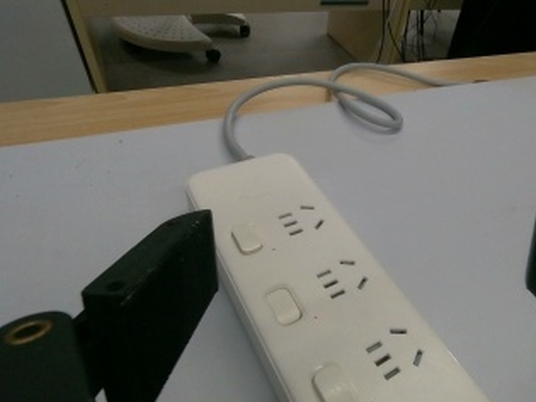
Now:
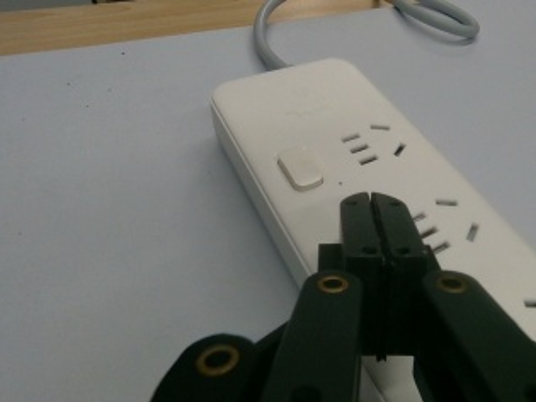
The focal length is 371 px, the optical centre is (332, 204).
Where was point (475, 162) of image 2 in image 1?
[386, 229]
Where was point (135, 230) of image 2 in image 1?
hidden
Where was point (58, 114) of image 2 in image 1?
[68, 192]
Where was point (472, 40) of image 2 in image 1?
[397, 130]
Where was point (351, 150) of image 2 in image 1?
[284, 225]
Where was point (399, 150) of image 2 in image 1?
[318, 225]
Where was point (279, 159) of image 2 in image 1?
[232, 231]
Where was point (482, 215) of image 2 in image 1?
[372, 271]
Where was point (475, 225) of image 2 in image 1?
[365, 278]
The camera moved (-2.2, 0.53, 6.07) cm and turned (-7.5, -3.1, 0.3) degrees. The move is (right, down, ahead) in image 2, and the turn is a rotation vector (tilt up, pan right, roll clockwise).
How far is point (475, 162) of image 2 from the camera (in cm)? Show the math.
Match in image 1: (386, 229)
Lens distortion: small
With the camera's turn undone = (386, 229) rotated by (7.5, 3.1, -0.3) degrees = (407, 180)
Parallax in x = 407 - 475 = -68 px
Pixels from centre = 407 - 332 = 75 px
Depth = (focal length · move right - pixels from centre · move ahead) / parallax = (371 · (-2.2) - 75 · 6.07) / (-68) = (-816.2 - 455.25) / (-68) = -1271.45 / (-68) = 18.7 cm
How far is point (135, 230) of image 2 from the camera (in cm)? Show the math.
Match in image 1: hidden, so can't triangulate
Estimated depth ≈ 14.4 cm
